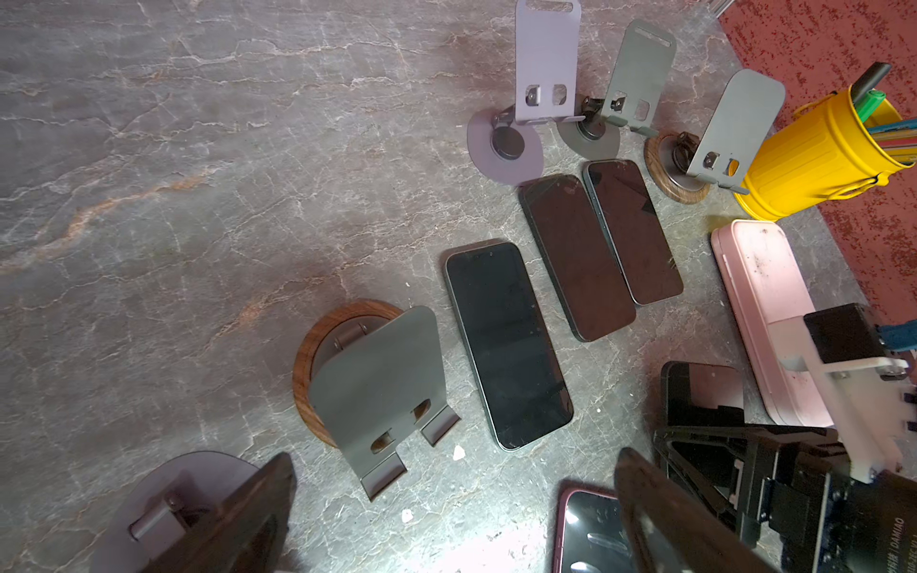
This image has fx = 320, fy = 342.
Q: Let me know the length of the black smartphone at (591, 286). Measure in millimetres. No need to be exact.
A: 148
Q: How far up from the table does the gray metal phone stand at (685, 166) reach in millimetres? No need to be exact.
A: 96
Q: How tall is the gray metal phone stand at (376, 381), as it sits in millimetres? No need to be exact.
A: 97
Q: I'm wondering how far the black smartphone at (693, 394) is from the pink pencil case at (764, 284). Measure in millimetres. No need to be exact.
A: 165
